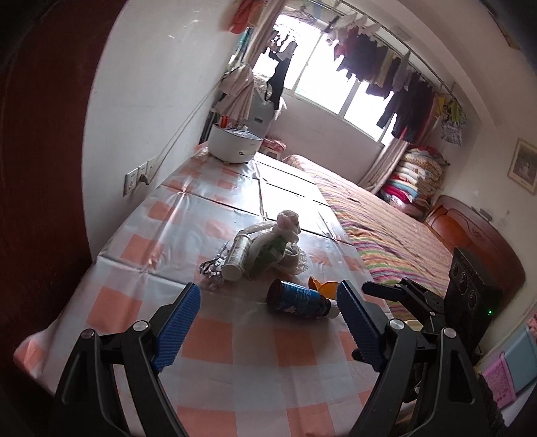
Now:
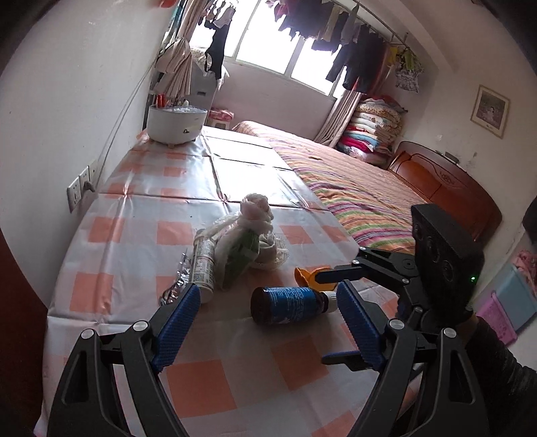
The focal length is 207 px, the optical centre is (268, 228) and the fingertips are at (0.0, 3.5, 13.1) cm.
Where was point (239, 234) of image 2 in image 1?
[271, 237]
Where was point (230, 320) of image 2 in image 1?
[248, 300]
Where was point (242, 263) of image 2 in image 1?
[268, 260]
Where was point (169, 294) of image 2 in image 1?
[207, 267]
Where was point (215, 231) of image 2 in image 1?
[254, 230]
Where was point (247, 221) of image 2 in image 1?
[279, 229]
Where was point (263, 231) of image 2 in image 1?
[290, 239]
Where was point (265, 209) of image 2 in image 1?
[296, 223]
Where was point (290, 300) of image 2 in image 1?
[299, 293]
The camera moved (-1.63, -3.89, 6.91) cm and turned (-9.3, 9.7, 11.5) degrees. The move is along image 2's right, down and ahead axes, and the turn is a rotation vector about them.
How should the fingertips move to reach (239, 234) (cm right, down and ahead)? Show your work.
In image 1: (271, 237)
Lens distortion: small
Corrected for the turn = (271, 237) rotated by (9.3, -9.7, -11.5) degrees = (234, 206)
Parallax in y = 206 - 234 = -28 px
Pixels from centre = 206 - 228 = -22 px
Depth = (focal length * move down - pixels from centre * move ahead) / parallax = (207 * (-3.89) - (-22) * 6.91) / (-28) = (-805.23 - (-152.02)) / (-28) = -653.21 / (-28) = 23.3 cm
Right of the camera = (x - centre x) * depth / focal length = (239 - 268) * 23.3 / 207 = -3.3 cm
Down from the camera = (y - centre y) * depth / focal length = (234 - 228) * 23.3 / 207 = 0.7 cm
Offset = (right, down, depth) - fingertips = (-3.3, 0.7, 23.3) - (0.0, 3.5, 13.1) = (-3.3, -2.8, 10.2) cm
Would the fingertips close on that exact spot? no
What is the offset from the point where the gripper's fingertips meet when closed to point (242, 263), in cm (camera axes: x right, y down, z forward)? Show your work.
In image 1: (268, 260)
Lens distortion: small
Corrected for the turn = (268, 260) rotated by (9.3, -9.7, -11.5) degrees = (236, 229)
Parallax in y = 229 - 263 = -34 px
Pixels from centre = 229 - 228 = 1 px
Depth = (focal length * move down - pixels from centre * move ahead) / parallax = (207 * (-3.89) - 1 * 6.91) / (-34) = (-805.23 - 6.91) / (-34) = -812.14 / (-34) = 23.9 cm
Right of the camera: about -3.1 cm
Down from the camera: about 4.2 cm
Offset = (right, down, depth) - fingertips = (-3.1, 4.2, 23.9) - (0.0, 3.5, 13.1) = (-3.1, 0.7, 10.8) cm
Would the fingertips close on that exact spot? no
